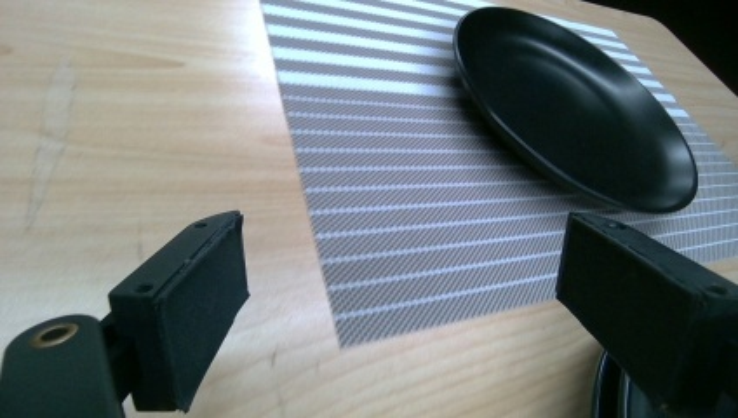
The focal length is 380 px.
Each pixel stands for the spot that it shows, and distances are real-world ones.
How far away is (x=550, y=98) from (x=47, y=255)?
34.2 cm

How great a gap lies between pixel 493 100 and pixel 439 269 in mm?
156

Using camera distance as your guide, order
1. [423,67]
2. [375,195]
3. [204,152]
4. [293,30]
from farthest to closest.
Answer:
1. [423,67]
2. [293,30]
3. [375,195]
4. [204,152]

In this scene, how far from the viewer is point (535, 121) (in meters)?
0.290

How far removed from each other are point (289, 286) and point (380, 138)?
107mm

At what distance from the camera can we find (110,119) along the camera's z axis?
0.559 ft

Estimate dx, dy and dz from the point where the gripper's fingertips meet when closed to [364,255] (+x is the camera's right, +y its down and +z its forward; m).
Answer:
(-0.012, 0.014, 0.065)

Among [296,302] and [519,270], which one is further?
[519,270]

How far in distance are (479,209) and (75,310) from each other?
0.193 m

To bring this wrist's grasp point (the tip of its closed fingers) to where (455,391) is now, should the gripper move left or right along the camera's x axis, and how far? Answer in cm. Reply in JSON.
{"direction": "right", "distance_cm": 2.7}

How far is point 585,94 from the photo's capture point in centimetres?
33.4

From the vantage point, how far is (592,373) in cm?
18.8

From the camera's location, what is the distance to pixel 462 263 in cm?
19.6

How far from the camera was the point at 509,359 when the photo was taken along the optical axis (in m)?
0.176

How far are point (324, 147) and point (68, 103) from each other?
11.7 centimetres

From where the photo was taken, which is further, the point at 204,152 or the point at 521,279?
the point at 521,279

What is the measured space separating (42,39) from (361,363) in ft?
0.696

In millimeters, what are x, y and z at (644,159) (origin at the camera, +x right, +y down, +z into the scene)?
(220, -40, 299)

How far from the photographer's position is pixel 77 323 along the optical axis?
6.0 centimetres

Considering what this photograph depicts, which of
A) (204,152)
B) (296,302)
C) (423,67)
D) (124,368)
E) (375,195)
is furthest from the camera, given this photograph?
(423,67)

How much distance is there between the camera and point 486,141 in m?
0.258

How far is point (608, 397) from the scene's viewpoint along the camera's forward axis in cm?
15.9

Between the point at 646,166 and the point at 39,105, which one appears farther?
the point at 646,166

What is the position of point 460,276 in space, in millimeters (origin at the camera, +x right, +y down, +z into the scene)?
(46, 34, 191)

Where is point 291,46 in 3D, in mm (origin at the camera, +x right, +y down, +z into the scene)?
(-50, -105, 242)

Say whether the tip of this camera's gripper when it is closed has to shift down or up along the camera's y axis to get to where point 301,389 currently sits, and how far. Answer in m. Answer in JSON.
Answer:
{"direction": "down", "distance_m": 0.059}

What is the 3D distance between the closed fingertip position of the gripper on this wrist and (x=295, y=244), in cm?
7.1
